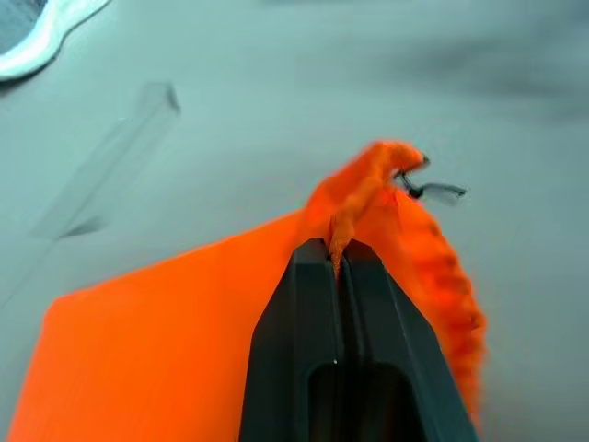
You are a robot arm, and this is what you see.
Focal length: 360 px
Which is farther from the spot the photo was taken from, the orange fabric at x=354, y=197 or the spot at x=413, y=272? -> The spot at x=413, y=272 lies farther out.
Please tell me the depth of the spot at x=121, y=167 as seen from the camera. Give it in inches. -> That's 10.1 in.
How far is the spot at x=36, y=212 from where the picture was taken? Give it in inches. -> 9.5 in.
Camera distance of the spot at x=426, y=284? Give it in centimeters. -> I'd say 12.0 cm.
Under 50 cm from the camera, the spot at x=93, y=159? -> Yep
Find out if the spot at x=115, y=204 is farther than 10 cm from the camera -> Yep
